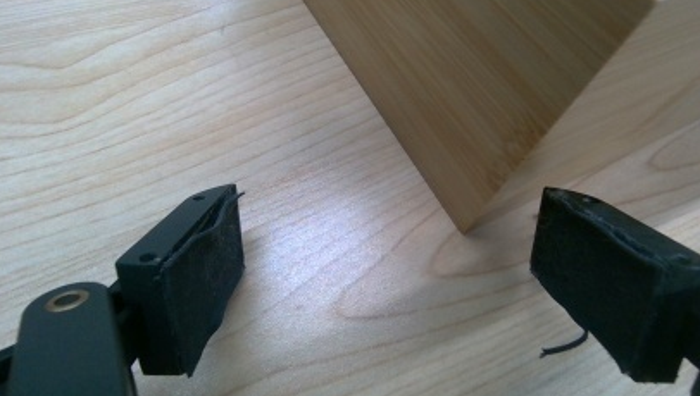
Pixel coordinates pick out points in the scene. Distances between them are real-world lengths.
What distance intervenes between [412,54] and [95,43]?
11.7 cm

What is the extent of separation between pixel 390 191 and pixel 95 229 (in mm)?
85

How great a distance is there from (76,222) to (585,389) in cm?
14.2

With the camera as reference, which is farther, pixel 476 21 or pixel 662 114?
pixel 662 114

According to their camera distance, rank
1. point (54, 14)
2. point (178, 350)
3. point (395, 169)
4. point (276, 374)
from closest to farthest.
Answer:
point (178, 350)
point (276, 374)
point (395, 169)
point (54, 14)

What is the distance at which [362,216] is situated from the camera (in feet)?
0.37

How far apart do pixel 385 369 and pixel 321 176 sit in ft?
0.19

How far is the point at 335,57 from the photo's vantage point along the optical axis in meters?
0.14

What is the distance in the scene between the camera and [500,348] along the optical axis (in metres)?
0.10

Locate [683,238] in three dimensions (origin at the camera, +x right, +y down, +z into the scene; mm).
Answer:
(105, 13, 117)

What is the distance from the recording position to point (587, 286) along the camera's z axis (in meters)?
0.07

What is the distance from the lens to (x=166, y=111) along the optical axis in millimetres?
124

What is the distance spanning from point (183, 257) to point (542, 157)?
0.248ft

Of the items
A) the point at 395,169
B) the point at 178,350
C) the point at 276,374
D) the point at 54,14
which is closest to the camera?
the point at 178,350

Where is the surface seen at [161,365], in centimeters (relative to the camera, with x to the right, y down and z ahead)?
(-3.3, 2.9, 6.4)

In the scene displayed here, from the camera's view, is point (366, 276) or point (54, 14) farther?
point (54, 14)

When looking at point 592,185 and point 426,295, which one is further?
point 592,185

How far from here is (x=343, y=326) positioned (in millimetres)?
96

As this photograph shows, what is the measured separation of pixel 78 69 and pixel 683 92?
18.2cm

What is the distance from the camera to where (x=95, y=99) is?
0.408 ft

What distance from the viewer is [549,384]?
9.3 cm

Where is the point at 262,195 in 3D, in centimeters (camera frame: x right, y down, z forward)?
(-2.6, -0.1, 11.2)

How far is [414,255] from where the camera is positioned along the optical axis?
0.349 ft
